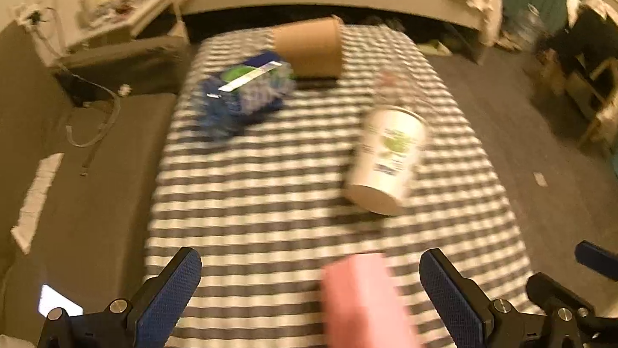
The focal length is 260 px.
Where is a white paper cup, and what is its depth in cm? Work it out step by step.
Location: (395, 134)
Edges: (370, 211), (403, 108)
Apparent size = √((403 − 370)² + (211 − 108)²) = 108 px
Real size ≈ 9.9 cm
Distance from the camera = focal length × real size ÷ apparent size = 260 × 9.9 ÷ 108 = 23.8 cm
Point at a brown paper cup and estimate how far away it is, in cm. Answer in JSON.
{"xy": [312, 45], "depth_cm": 29.4}
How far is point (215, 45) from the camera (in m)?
0.408
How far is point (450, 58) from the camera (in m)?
1.375
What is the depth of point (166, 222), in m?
0.231
